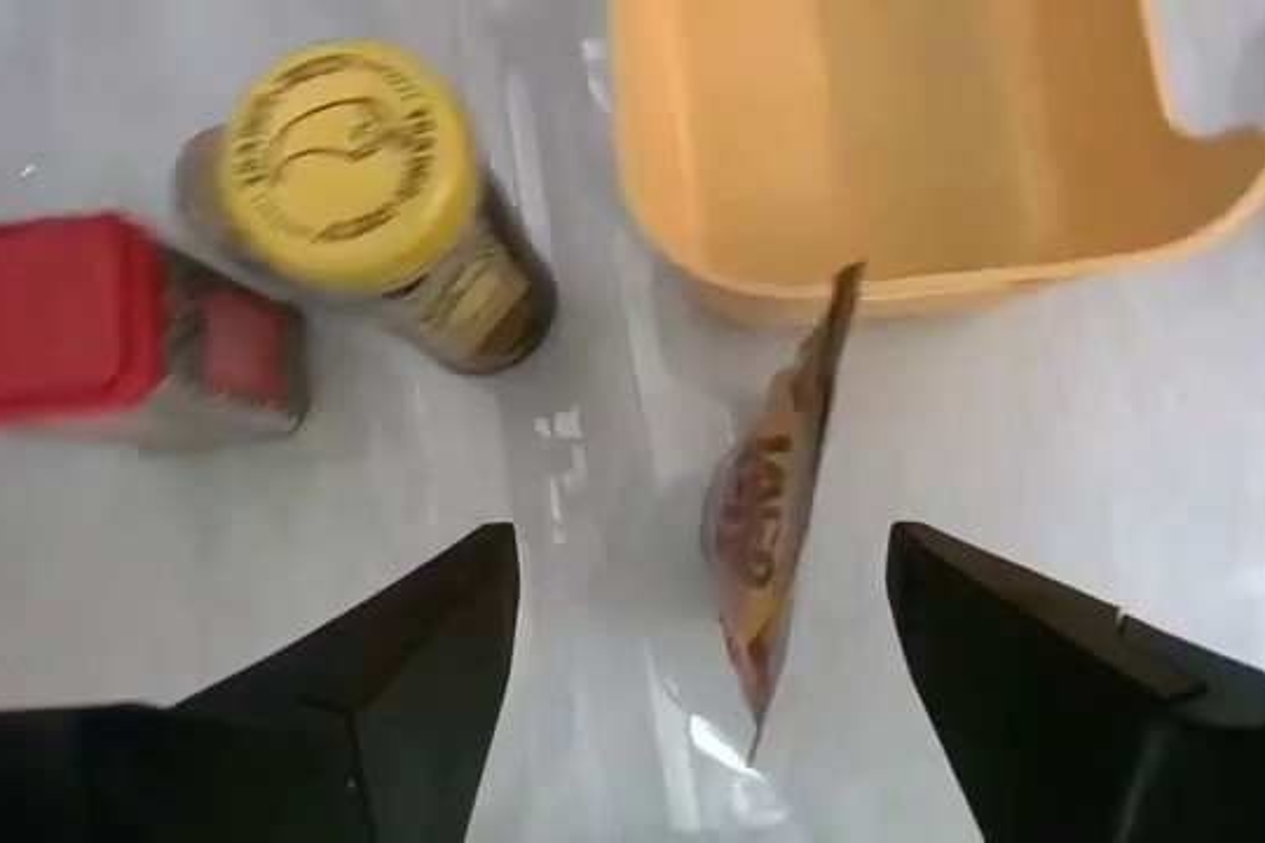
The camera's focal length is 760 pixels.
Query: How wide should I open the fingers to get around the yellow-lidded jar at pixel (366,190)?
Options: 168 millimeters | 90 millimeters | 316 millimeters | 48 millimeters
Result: 48 millimeters
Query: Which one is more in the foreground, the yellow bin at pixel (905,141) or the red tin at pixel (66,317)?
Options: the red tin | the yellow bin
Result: the red tin
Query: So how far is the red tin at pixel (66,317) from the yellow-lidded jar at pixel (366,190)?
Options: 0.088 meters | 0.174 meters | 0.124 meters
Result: 0.088 meters
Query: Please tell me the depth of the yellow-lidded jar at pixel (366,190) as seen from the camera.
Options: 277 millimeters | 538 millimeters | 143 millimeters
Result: 143 millimeters
